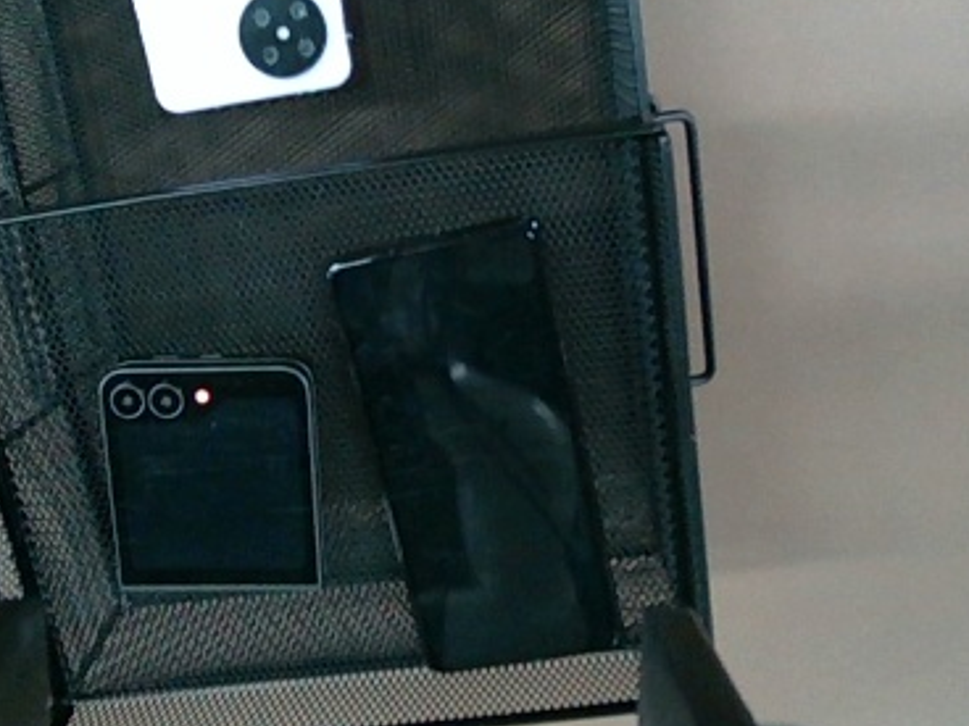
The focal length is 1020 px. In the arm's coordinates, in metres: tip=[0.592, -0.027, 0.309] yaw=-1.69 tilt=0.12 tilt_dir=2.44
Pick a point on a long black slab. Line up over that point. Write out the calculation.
Long black slab: pixel (470, 440)
Spot straight below the gripper: (416, 331)
Gap right in the picture ~ 0.018 m
Gap up in the picture ~ -0.037 m
Picture right, in the arm's axes = (cos(yaw), sin(yaw)) = (cos(-1.69), sin(-1.69)) = (-0.119, -0.993)
Picture up, in the arm's axes = (-sin(yaw), cos(yaw)) = (0.993, -0.119)
Move = gap right * picture right + gap up * picture up = 0.018 * (-0.119, -0.993) + (-0.037) * (0.993, -0.119) = (-0.039, -0.013) m
New position = tip + move = (0.592, -0.027) + (-0.039, -0.013) = (0.553, -0.040) m
Length of the move = sqrt((-0.039)**2 + (-0.013)**2) = 0.041 m
Already lined up (within 0.02 m)? 0.041 >= 0.02, so no
